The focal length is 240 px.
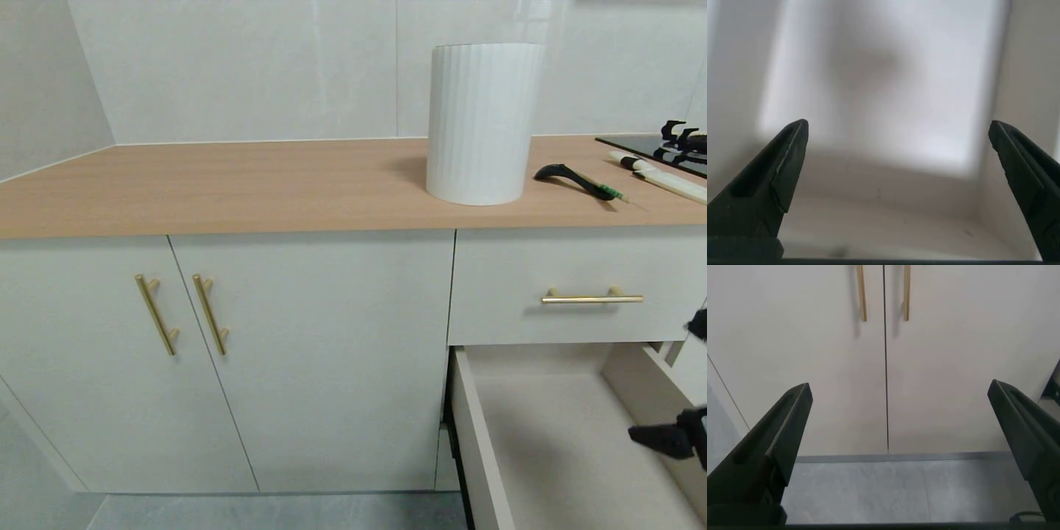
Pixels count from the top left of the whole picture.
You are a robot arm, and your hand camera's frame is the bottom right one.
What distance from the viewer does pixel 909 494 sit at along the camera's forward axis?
0.777 meters

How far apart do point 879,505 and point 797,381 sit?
1.530 ft

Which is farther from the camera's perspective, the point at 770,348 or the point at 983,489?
the point at 983,489

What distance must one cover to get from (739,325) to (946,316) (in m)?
0.436

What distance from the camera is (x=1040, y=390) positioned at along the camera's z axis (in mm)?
624

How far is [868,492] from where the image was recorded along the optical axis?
2.573 ft

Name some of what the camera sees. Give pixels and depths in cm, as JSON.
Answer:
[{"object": "double cabinet doors", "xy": [884, 352], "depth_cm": 54.6}]

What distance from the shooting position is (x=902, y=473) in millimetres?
828

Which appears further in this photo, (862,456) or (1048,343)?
(862,456)

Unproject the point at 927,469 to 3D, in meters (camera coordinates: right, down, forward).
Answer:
(0.156, 0.256, 0.838)

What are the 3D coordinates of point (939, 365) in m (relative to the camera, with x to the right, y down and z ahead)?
(0.135, -0.076, 0.571)

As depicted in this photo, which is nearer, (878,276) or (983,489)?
(878,276)

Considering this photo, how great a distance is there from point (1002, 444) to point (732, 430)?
83.1 centimetres

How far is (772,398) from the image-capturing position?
2.044ft

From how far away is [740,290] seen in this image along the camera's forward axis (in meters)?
0.451

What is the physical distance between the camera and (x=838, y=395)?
0.623 m

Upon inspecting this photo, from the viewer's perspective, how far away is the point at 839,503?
762mm

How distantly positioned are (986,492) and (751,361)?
2.612ft
